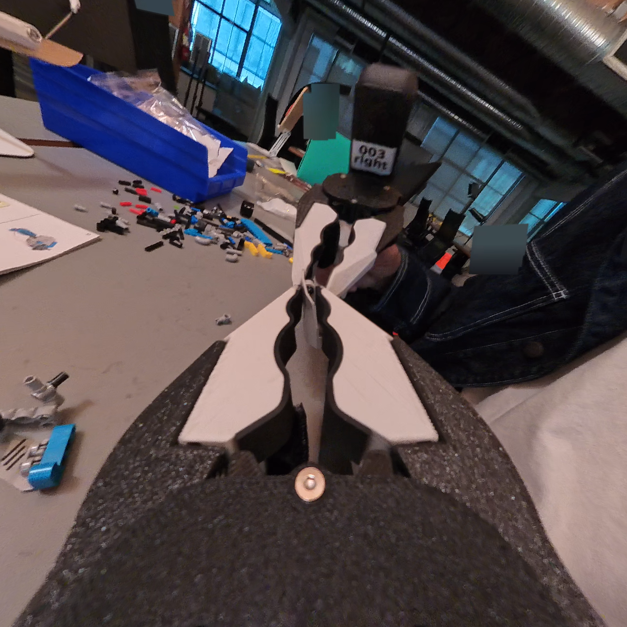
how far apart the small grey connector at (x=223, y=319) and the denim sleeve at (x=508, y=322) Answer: 314 mm
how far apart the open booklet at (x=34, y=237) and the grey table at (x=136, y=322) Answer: 134 mm
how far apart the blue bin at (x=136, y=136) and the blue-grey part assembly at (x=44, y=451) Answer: 487 mm
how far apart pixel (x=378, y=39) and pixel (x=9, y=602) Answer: 6758 mm
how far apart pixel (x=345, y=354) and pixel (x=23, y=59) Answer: 4662 mm
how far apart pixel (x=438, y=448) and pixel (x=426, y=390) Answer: 17 mm
